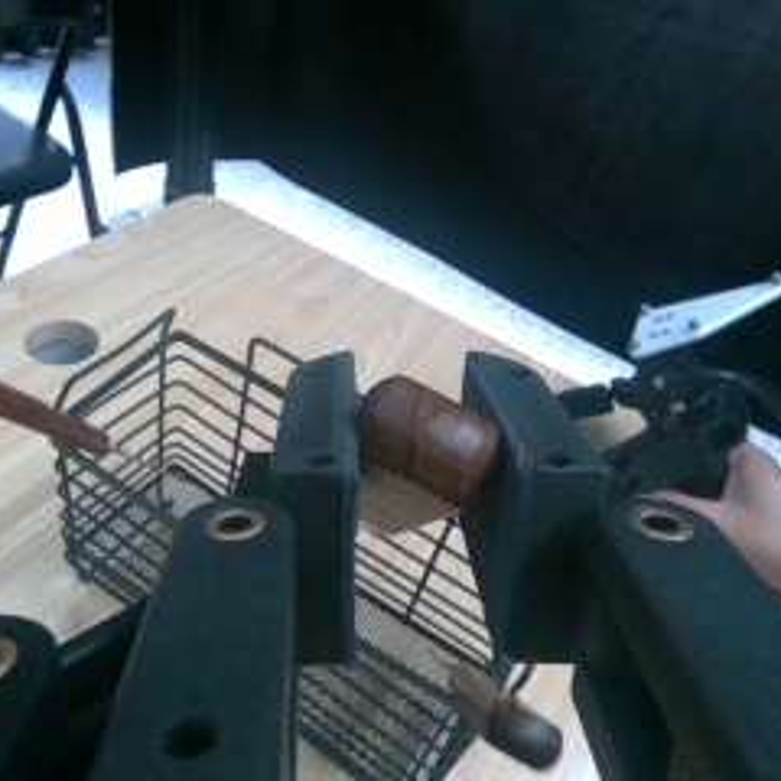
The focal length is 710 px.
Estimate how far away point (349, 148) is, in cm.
153.7
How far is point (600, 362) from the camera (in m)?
1.47
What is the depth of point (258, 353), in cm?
52.9
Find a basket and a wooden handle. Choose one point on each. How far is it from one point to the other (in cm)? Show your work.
Basket: at (196, 444), depth ~ 45.0 cm
Wooden handle: at (424, 434), depth ~ 9.1 cm
Gap across the image ~ 10.7 cm
Depth gap = 45.0 - 9.1 = 35.9 cm
Total distance = sqrt(gap across the image**2 + depth gap**2) = sqrt(10.7**2 + 35.9**2) = 37.5 cm
